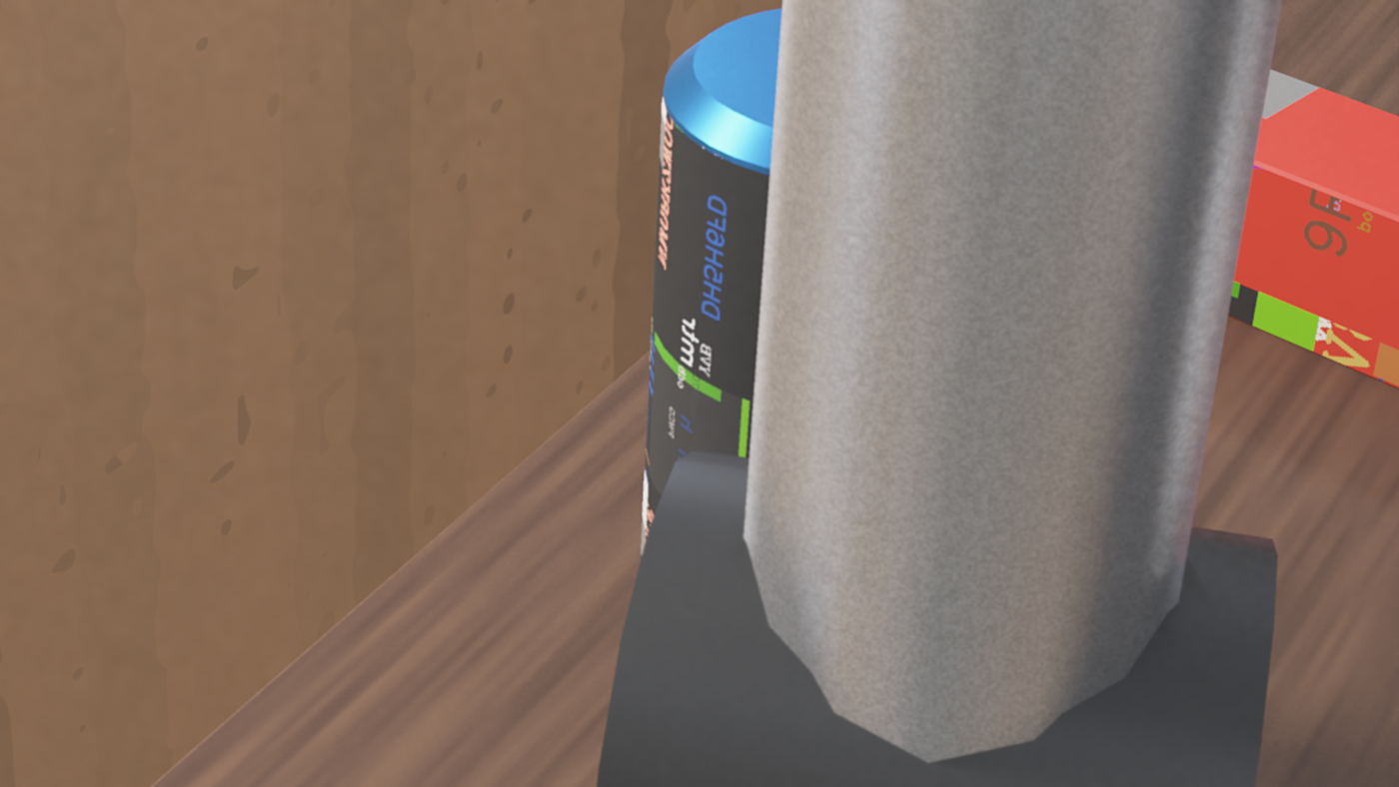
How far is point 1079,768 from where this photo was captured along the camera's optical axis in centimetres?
30.5

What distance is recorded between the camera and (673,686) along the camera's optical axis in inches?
12.29

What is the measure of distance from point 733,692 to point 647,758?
12 mm

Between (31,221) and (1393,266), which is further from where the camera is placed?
(31,221)

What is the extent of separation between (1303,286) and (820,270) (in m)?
0.335

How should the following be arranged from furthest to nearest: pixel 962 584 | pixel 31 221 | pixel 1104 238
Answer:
1. pixel 31 221
2. pixel 962 584
3. pixel 1104 238

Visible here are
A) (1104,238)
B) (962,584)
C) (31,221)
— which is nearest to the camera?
(1104,238)

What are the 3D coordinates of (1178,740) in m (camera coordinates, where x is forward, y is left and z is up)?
(0.304, -0.052, -0.037)

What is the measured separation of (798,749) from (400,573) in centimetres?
22.3

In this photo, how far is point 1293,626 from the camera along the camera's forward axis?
1.713 feet

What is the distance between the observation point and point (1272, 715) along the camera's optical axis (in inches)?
19.65

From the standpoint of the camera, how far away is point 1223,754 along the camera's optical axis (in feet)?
0.996

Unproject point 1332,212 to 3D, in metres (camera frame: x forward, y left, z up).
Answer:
(0.589, -0.132, 0.038)

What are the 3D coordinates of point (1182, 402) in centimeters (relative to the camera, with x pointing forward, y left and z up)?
(29.3, -5.0, -0.1)

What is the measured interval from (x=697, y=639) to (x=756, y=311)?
9.3 centimetres

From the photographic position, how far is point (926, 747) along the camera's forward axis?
307 millimetres

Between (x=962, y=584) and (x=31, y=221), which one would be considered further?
(x=31, y=221)

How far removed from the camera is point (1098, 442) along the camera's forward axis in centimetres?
28.8

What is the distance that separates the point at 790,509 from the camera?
304 millimetres

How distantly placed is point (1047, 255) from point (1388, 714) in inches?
9.96

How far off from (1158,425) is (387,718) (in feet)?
0.741

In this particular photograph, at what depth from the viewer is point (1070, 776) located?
0.305 metres
